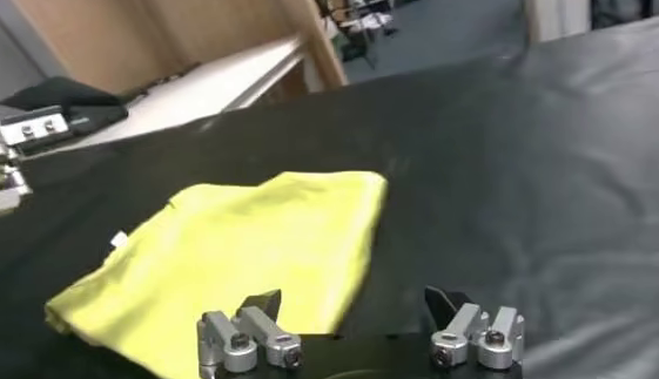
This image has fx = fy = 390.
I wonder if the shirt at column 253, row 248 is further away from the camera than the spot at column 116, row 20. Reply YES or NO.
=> NO.
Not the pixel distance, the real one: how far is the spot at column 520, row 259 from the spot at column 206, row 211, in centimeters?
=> Approx. 29.2 centimeters.
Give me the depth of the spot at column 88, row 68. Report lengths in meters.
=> Approx. 1.966 meters.
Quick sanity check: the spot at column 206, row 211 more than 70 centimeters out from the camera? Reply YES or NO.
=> NO.
